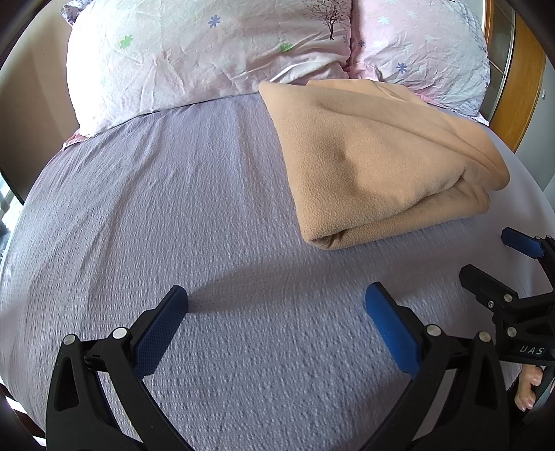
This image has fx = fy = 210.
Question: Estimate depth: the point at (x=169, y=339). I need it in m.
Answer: 0.080 meters

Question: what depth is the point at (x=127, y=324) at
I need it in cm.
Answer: 9.6 centimeters

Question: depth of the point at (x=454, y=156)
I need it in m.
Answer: 0.101 meters

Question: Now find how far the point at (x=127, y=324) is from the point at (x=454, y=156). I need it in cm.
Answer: 23.6 centimeters

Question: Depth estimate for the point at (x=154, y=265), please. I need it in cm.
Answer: 12.0 centimeters

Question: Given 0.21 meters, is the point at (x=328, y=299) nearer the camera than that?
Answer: Yes

